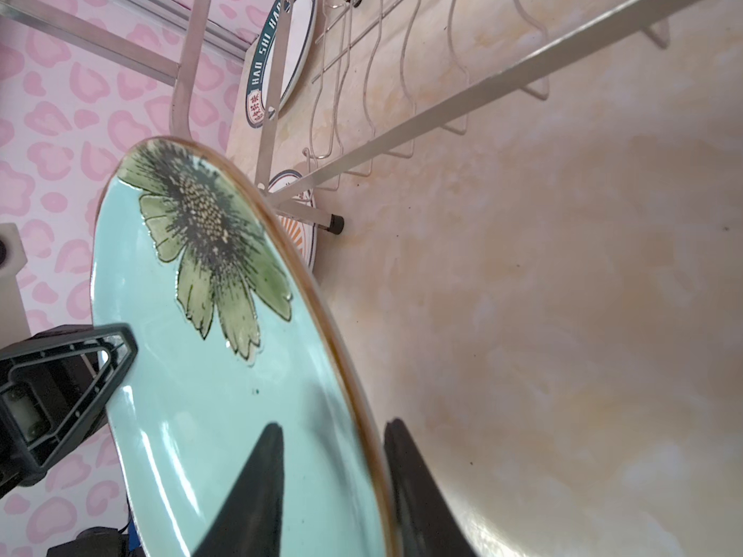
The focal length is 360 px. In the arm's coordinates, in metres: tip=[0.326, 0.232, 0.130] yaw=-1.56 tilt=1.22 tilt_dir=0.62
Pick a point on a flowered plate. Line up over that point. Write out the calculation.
Flowered plate: at (201, 275)
Spot straight below the gripper: (554, 427)
Error right in the picture ≈ -0.055 m
Error up in the picture ≈ 0.056 m
Picture right, in the arm's axes = (cos(yaw), sin(yaw)) = (cos(-1.56), sin(-1.56)) = (0.011, -1.000)
Picture up, in the arm's axes = (-sin(yaw), cos(yaw)) = (1.000, 0.011)
Move = error right × picture right + error up × picture up = -0.055 × (0.011, -1.000) + 0.056 × (1.000, 0.011) = (0.055, 0.056) m
Target = tip + move = (0.326, 0.232) + (0.055, 0.056) = (0.381, 0.288) m
Length of the move = √(0.055² + 0.056²) = 0.078 m
Lined up before moving (within 0.02 m)? 0.078 ≥ 0.02, so no
